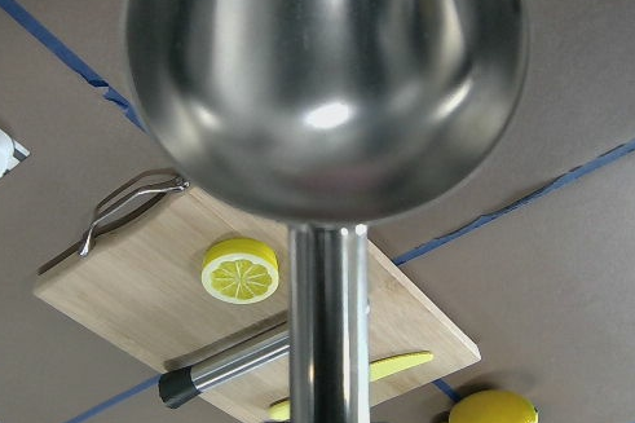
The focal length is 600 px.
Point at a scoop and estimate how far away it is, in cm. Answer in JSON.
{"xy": [327, 39], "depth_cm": 9.3}
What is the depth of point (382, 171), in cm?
10.2
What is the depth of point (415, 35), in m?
0.096
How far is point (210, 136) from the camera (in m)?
0.101
